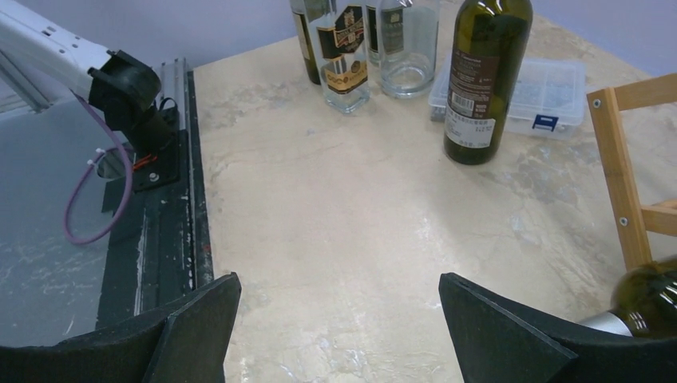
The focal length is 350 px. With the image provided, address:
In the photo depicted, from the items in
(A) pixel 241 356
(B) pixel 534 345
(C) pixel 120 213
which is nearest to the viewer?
(B) pixel 534 345

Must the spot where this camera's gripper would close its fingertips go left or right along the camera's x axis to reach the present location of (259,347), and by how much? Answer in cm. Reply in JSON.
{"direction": "left", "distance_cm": 8.6}

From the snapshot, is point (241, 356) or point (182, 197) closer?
point (241, 356)

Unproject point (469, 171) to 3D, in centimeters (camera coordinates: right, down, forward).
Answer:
(16.7, -3.3, 46.5)

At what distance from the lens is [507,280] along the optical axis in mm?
365

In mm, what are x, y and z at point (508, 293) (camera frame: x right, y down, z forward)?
(169, 101, 356)

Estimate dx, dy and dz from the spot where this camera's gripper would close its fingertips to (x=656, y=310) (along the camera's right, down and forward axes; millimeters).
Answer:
(219, 44, 91)

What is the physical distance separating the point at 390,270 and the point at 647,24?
0.56m

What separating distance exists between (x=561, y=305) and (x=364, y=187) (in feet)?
0.85

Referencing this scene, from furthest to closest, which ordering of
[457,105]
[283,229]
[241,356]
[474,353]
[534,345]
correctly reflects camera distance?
[283,229], [457,105], [241,356], [474,353], [534,345]

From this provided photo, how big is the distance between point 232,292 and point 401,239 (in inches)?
11.87

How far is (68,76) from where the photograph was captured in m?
0.44

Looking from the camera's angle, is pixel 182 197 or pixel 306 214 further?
pixel 182 197

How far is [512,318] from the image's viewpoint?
87mm

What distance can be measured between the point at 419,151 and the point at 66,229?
51.6cm

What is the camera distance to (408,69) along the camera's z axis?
54.8 centimetres

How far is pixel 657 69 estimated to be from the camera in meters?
0.53

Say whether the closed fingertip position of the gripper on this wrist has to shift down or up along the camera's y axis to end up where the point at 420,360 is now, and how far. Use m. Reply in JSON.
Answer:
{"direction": "down", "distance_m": 0.121}

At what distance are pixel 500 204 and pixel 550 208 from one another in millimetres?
56

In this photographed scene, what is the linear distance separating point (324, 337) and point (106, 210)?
0.38 m

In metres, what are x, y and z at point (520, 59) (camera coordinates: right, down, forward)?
(0.182, -0.141, 0.357)

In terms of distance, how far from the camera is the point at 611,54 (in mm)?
581

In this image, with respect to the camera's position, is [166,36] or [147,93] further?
[166,36]

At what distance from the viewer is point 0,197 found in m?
0.56

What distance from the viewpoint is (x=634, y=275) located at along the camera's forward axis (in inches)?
10.46

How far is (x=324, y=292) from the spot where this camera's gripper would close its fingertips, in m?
0.25

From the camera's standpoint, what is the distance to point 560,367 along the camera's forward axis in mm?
66
